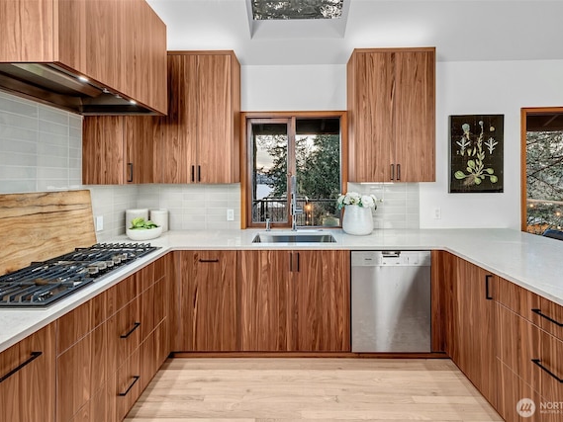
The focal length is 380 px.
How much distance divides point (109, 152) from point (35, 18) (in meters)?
1.35

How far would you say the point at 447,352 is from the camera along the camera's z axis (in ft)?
9.10

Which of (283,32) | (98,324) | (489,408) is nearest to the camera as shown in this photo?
(98,324)

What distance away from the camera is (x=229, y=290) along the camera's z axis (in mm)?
2858

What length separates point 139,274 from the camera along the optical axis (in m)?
2.25

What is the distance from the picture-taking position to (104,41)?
1965mm

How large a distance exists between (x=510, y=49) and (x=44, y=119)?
3665 mm

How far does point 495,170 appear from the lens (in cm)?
345

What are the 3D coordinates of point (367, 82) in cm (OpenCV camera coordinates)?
(71, -106, 313)

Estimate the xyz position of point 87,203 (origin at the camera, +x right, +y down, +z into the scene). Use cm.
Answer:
(-138, -6, 275)

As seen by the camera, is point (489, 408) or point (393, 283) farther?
point (393, 283)

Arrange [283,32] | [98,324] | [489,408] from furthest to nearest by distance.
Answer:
[283,32] → [489,408] → [98,324]

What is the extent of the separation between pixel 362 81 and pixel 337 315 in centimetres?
190

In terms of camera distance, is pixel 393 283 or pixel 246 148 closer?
pixel 393 283

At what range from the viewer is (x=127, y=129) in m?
2.92

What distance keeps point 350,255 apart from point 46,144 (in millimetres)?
2143

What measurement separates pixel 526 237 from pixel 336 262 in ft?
5.09

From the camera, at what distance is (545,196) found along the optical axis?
3632 millimetres

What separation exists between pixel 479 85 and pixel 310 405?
309 cm

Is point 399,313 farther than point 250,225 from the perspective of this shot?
No

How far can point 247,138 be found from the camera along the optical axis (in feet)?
12.0

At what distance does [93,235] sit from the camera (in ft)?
9.11

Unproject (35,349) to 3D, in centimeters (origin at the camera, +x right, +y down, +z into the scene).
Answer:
(-85, 48, 134)
